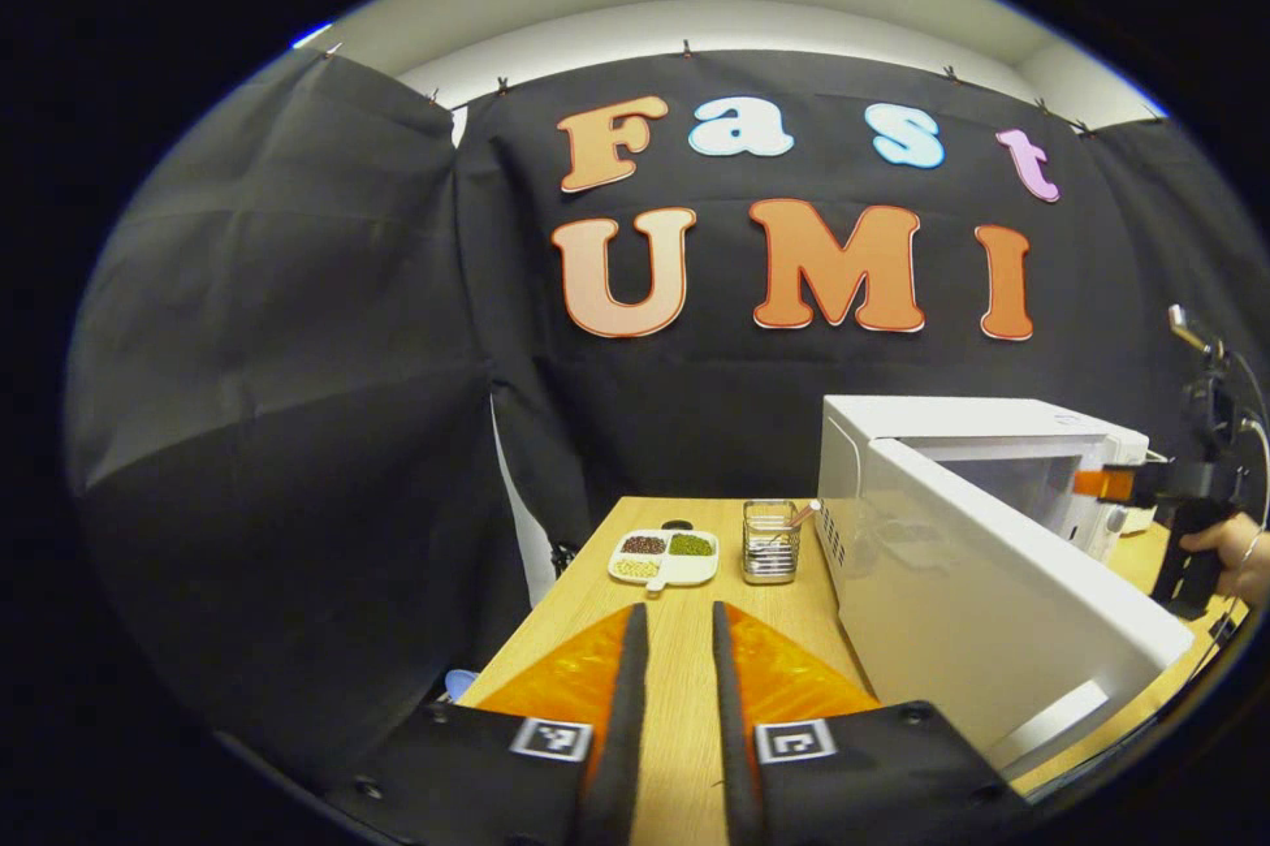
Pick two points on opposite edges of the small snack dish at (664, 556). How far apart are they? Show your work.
Actual size ≈ 15.9 cm
Edge pixels: (609, 562), (717, 559)
Apparent size = √((717 − 609)² + (562 − 559)²) = 108 px
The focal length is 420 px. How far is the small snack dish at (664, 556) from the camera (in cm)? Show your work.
Distance = focal length × actual size / apparent size = 420 × 15.9 / 108 = 61.8 cm
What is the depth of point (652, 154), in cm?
73.6
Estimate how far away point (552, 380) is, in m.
0.980
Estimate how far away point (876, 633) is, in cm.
32.0
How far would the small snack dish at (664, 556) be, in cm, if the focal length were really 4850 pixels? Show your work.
Distance = focal length × actual size / apparent size = 4850 × 15.9 / 108 = 714.0 cm
